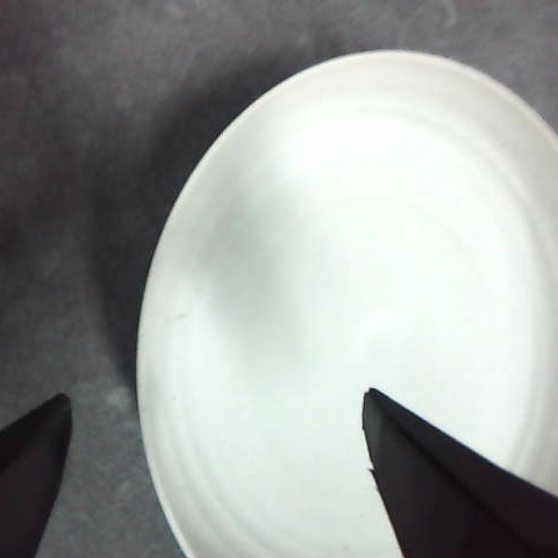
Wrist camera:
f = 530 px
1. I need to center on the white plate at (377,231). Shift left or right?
Right!
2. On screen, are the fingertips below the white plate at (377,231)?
Yes.
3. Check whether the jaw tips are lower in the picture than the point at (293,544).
No.
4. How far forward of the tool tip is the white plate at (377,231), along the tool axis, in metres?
Estimated 0.099 m.
